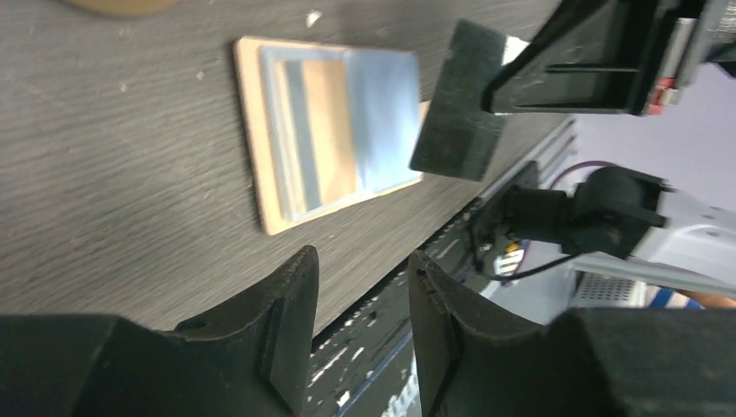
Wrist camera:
> Could you work out the 3D offset from the gripper's fingertips to the dark card? Three numbers please, in centimeters, along the camera axes: x right, y down, z forward.
(5.3, -7.3, 6.4)
